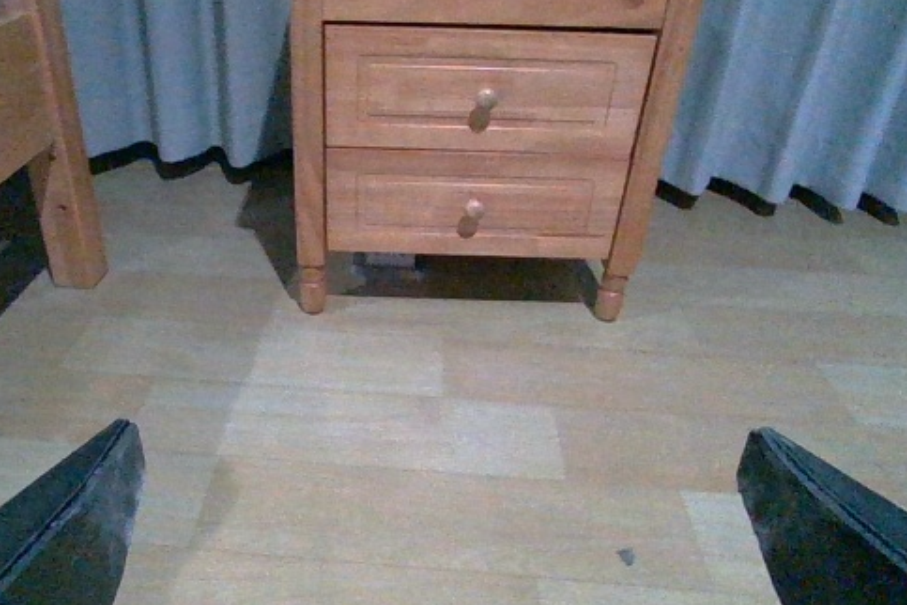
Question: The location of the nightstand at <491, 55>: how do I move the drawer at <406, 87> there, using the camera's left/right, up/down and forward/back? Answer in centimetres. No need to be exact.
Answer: right by 9, up by 3, back by 2

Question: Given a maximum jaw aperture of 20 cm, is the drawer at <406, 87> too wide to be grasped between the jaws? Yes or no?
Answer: no

